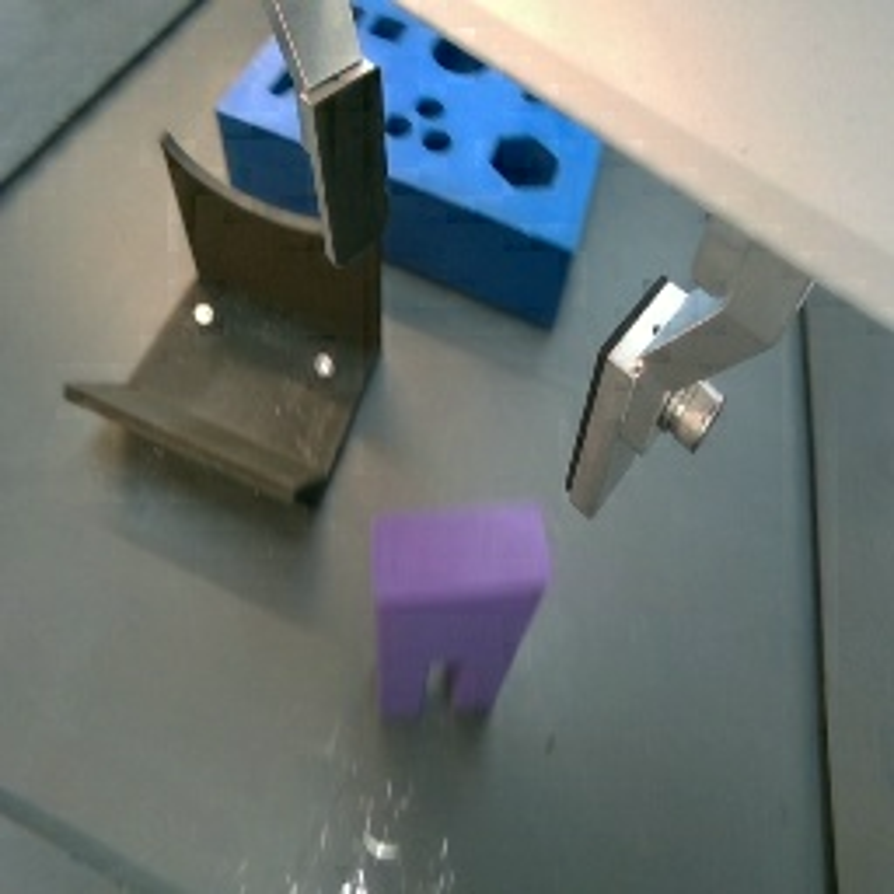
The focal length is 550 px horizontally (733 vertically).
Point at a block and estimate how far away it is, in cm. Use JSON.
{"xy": [459, 591], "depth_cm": 15.8}
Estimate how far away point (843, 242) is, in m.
0.062
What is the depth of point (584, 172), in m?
0.329
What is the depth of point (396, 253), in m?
0.346
